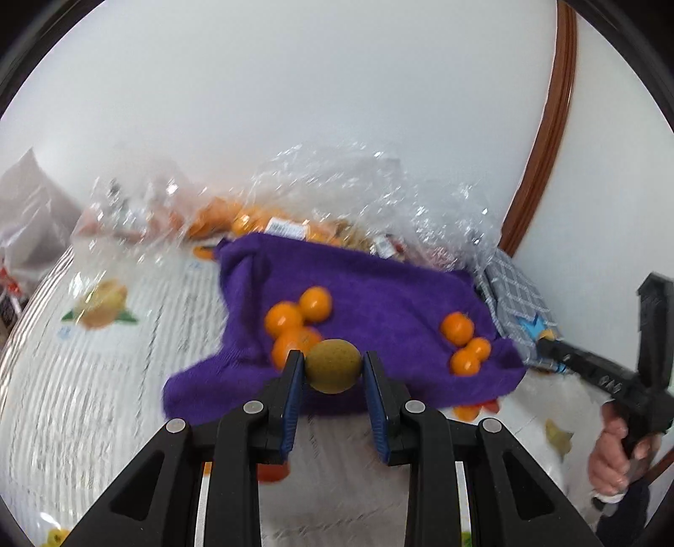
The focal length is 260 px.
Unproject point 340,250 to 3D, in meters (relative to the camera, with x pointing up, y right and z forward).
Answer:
(0.053, 0.009, 0.339)

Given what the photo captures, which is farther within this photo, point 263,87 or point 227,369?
point 263,87

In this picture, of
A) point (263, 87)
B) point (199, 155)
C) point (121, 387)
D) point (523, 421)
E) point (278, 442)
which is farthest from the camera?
point (199, 155)

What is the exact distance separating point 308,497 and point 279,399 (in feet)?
0.330

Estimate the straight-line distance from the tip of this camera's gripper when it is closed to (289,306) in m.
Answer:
0.097

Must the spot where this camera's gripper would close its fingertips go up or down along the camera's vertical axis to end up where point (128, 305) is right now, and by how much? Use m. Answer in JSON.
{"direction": "up", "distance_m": 0.021}

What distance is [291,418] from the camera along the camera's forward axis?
8.0cm

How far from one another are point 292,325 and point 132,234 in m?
0.216

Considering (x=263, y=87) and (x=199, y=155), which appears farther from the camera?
(x=199, y=155)

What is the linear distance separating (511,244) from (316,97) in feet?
2.169

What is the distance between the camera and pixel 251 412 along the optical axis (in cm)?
7.3

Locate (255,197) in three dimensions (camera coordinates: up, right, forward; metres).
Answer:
(0.140, -0.115, 0.355)

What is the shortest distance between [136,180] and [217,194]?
14.6cm

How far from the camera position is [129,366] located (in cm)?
14.7

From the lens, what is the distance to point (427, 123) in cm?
42.0

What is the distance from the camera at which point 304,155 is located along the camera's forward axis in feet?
1.193

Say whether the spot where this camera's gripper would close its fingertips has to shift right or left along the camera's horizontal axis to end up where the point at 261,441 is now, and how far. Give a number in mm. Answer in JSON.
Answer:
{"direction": "left", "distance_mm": 21}

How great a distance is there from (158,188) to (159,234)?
5.8cm

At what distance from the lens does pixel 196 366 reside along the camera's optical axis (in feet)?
0.466

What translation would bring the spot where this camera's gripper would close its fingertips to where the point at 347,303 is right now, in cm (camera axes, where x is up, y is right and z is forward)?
(2.1, 1.7, 16.8)

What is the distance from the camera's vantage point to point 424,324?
31.0 cm

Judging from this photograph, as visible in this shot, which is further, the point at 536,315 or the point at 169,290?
the point at 536,315

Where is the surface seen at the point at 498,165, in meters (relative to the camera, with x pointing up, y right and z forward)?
(0.329, 0.432, 0.518)

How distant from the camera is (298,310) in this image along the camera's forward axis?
220mm

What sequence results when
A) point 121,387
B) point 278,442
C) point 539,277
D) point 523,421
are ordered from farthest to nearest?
point 539,277 > point 523,421 > point 121,387 > point 278,442

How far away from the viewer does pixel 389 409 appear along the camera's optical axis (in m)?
0.075

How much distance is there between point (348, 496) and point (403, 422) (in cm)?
10.8
